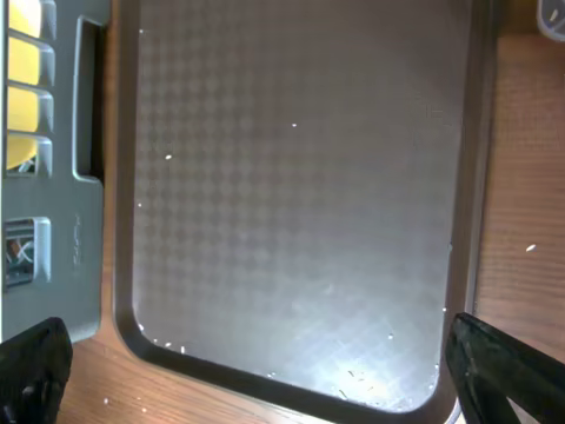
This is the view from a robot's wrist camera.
I want to know how far the spot at pixel 464,368 is from the camera.
=> 3.6 inches
I want to know how far the spot at pixel 277,61 is from the camera.
=> 11.7 inches
I want to know how far the spot at pixel 367,345 is from the camera.
=> 11.2 inches
I want to know how far the spot at pixel 102,112 is from the camera.
=> 14.4 inches
I want to know how far the spot at pixel 327,185 is from the camera.
=> 11.3 inches
I want to know how far the spot at pixel 421,42 is from the camera.
=> 10.2 inches
Estimate depth: the spot at pixel 297,390.
=> 12.1 inches
The spot at pixel 102,112 is how far from the spot at pixel 464,368?
=> 14.8 inches
